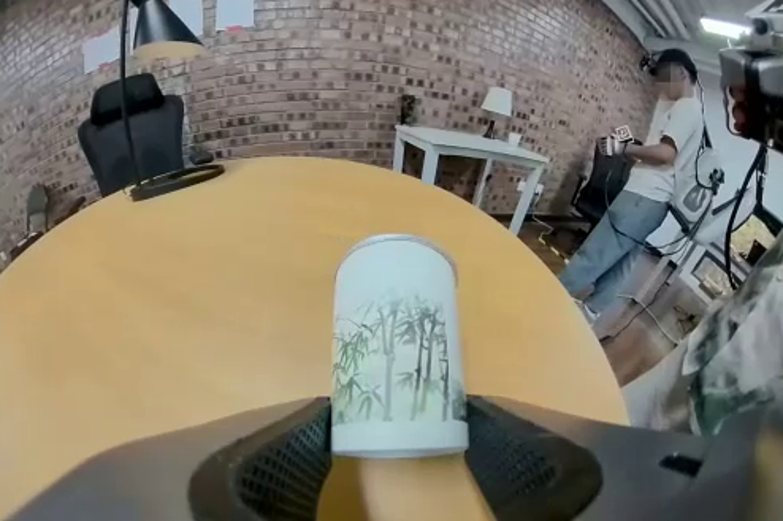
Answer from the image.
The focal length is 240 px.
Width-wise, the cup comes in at 4.9 centimetres.
